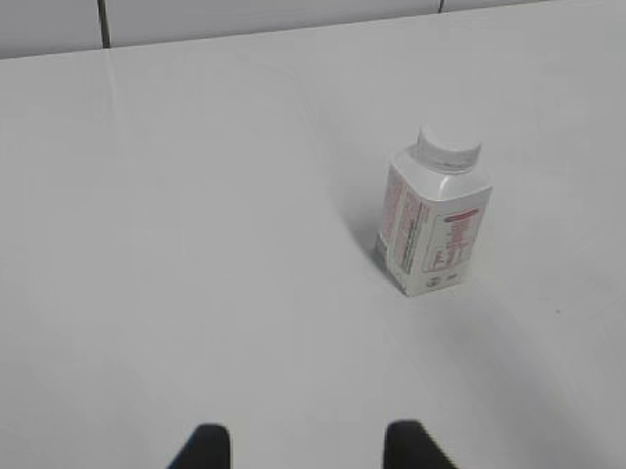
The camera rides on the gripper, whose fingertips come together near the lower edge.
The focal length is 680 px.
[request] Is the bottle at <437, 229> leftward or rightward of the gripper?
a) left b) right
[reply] b)
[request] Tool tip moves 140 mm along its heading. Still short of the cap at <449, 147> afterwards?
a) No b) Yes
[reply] b)
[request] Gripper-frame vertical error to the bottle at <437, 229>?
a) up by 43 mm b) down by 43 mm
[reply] b)
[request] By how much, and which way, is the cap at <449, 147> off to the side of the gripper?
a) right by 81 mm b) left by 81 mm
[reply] a)
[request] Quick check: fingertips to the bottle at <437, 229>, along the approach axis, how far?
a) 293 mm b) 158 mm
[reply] a)
